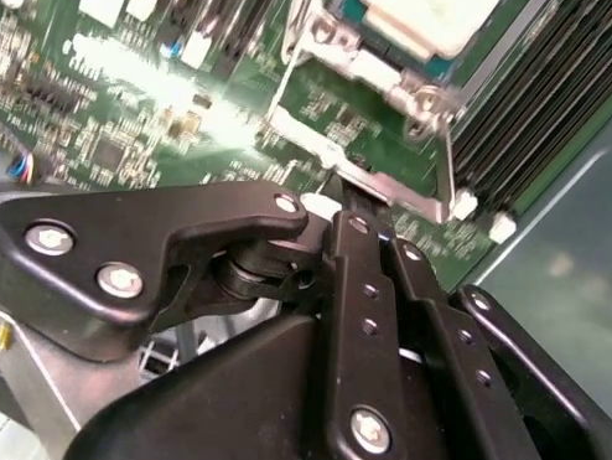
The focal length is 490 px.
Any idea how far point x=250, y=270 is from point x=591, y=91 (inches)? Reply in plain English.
The real-world distance between point x=250, y=270 and point x=591, y=91 is approximately 6.0 inches.
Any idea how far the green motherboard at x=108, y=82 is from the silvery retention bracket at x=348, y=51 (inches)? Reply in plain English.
The real-world distance between the green motherboard at x=108, y=82 and the silvery retention bracket at x=348, y=51 is approximately 3.6 inches.
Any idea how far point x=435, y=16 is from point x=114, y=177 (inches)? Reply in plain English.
The real-world distance between point x=435, y=16 and point x=114, y=177 is approximately 5.5 inches.
